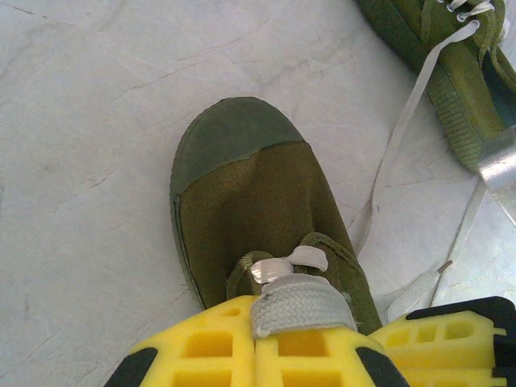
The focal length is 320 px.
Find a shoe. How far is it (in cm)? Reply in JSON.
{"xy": [251, 197], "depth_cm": 17.0}
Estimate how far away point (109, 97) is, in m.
0.20
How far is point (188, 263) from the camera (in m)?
0.16
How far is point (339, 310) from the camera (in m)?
0.07
